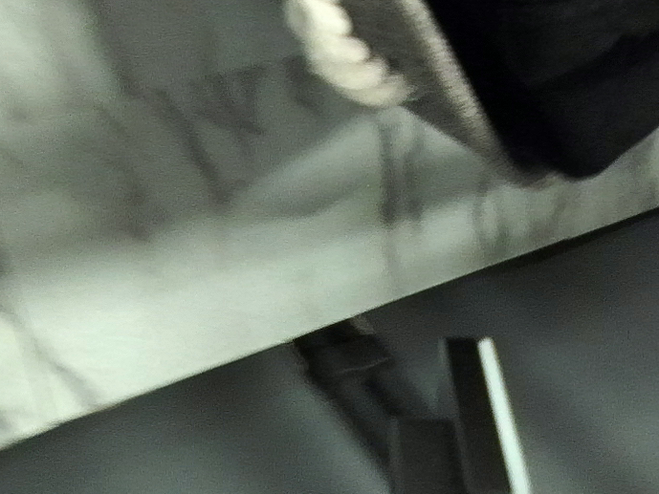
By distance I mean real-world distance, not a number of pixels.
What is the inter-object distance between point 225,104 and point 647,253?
0.302m

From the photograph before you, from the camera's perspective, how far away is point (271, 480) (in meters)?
0.482

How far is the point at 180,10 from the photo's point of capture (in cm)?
39.1

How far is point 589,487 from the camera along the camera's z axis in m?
0.486

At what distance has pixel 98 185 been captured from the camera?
1.366ft

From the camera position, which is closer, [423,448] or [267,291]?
[423,448]

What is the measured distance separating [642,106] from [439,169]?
199mm

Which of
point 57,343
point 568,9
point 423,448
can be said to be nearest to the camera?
point 423,448

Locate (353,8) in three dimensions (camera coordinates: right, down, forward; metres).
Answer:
(0.007, -0.066, 0.289)

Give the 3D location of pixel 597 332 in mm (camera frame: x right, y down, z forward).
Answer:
(150, 48, 560)

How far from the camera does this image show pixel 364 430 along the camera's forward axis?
0.502 metres

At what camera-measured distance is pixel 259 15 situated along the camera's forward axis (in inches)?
16.11

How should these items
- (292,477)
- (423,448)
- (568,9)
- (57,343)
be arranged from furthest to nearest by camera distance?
(292,477) > (57,343) > (568,9) > (423,448)

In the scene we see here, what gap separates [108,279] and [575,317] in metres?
0.266

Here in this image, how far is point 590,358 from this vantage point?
546 millimetres

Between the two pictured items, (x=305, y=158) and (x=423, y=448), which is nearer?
(x=423, y=448)

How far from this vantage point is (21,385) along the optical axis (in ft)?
1.488

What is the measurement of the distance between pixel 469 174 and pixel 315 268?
3.67 inches

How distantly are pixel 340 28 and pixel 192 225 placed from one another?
17.8 cm

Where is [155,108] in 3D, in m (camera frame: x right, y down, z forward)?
(-0.069, -0.054, 0.410)

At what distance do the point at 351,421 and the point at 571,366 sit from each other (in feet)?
0.417

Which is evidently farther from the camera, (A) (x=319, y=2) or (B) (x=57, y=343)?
(B) (x=57, y=343)

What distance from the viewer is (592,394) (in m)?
0.528
